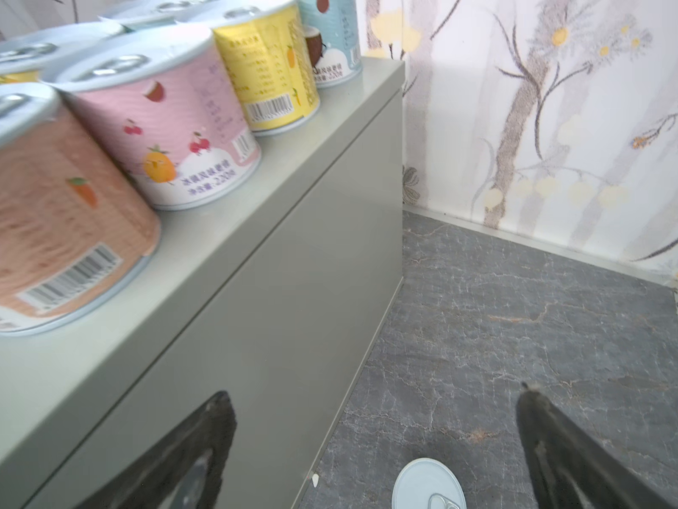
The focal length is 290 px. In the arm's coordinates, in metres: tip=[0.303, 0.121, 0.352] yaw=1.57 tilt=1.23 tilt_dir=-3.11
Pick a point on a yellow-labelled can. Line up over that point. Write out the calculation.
Yellow-labelled can: at (257, 32)
Where the gripper would land: (393, 495)
Gap right in the image ≈ -0.060 m
Gap up in the image ≈ 0.164 m
Image right, in the arm's axes = (cos(yaw), sin(yaw)) = (cos(1.57), sin(1.57)) = (0.001, 1.000)
Image up, in the arm's axes = (-sin(yaw), cos(yaw)) = (-1.000, 0.001)
Move = gap right * image right + gap up * image up = -0.060 * (0.001, 1.000) + 0.164 * (-1.000, 0.001) = (-0.164, -0.060) m
New position = tip + move = (0.303, 0.121) + (-0.164, -0.060) = (0.139, 0.061) m
Distance to move = sqrt((-0.164)^2 + (-0.060)^2) = 0.175 m
Already lined up (within 0.02 m)? 0.175 >= 0.02, so no
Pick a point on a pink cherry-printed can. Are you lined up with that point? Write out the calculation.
Pink cherry-printed can: at (147, 89)
Where the gripper would land: (393, 495)
Gap right in the image ≈ -0.089 m
Gap up in the image ≈ 0.098 m
Image right, in the arm's axes = (cos(yaw), sin(yaw)) = (cos(1.57), sin(1.57)) = (0.001, 1.000)
Image up, in the arm's axes = (-sin(yaw), cos(yaw)) = (-1.000, 0.001)
Move = gap right * image right + gap up * image up = -0.089 * (0.001, 1.000) + 0.098 * (-1.000, 0.001) = (-0.098, -0.089) m
New position = tip + move = (0.303, 0.121) + (-0.098, -0.089) = (0.205, 0.032) m
Distance to move = sqrt((-0.098)^2 + (-0.089)^2) = 0.132 m
Lined up (within 0.02 m)? 0.132 >= 0.02, so no
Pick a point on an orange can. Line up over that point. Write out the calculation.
Orange can: at (59, 230)
Where the gripper would land: (393, 495)
Gap right in the image ≈ -0.110 m
Gap up in the image ≈ 0.046 m
Image right, in the arm's axes = (cos(yaw), sin(yaw)) = (cos(1.57), sin(1.57)) = (0.001, 1.000)
Image up, in the arm's axes = (-sin(yaw), cos(yaw)) = (-1.000, 0.001)
Move = gap right * image right + gap up * image up = -0.110 * (0.001, 1.000) + 0.046 * (-1.000, 0.001) = (-0.046, -0.110) m
New position = tip + move = (0.303, 0.121) + (-0.046, -0.110) = (0.257, 0.011) m
Distance to move = sqrt((-0.046)^2 + (-0.110)^2) = 0.119 m
Already lined up (within 0.02 m)? 0.119 >= 0.02, so no
